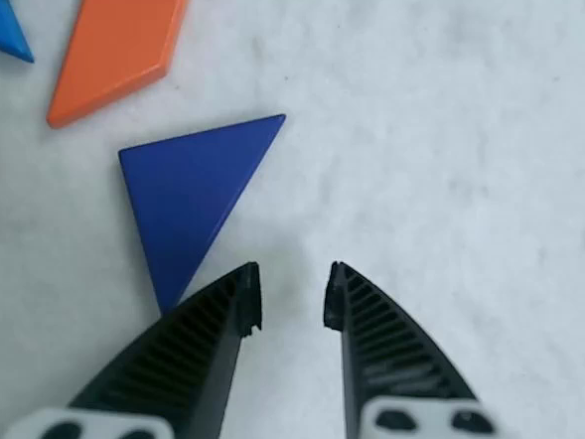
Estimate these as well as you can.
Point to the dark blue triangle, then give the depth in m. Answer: (193, 192), 0.154 metres
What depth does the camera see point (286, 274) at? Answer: 0.167 metres.
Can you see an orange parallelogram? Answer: Yes.
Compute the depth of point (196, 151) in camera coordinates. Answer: 0.155 metres.
